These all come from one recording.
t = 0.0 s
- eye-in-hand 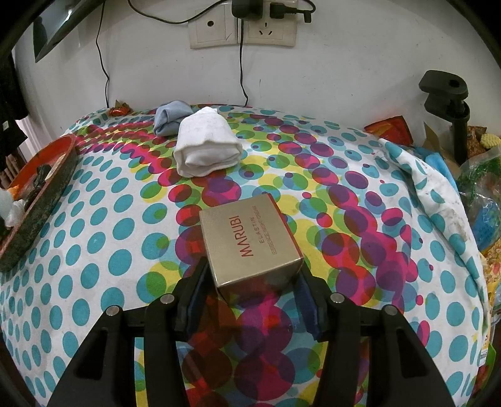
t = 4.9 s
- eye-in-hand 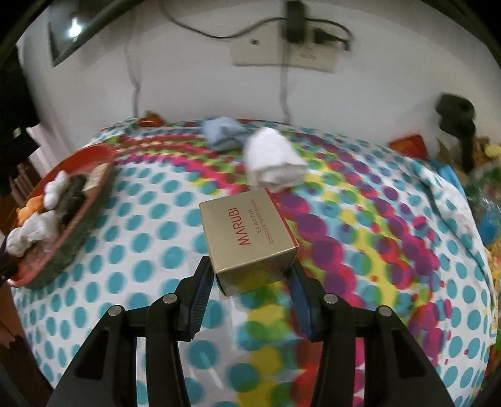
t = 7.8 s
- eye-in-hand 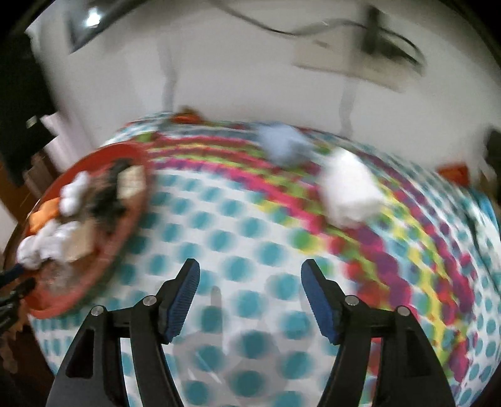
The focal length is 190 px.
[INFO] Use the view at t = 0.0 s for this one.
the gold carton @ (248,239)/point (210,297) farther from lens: point (210,297)
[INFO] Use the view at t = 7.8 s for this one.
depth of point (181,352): 11.9 cm
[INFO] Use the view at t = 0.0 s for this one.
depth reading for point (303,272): 9.4 cm
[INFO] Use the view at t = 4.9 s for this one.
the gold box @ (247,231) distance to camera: 10.0 cm
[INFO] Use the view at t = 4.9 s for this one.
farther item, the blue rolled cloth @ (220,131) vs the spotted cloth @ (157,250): the blue rolled cloth
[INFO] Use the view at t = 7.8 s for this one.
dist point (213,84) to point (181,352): 40.1 cm
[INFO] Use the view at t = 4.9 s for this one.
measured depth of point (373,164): 24.7 cm
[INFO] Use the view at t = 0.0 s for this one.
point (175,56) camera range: 24.0 cm
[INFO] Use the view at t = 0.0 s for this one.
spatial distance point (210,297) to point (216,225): 5.2 cm
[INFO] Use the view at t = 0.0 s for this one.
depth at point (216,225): 9.6 cm
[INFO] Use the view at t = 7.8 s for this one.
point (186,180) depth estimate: 24.6 cm
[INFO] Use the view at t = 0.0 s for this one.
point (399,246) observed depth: 11.8 cm
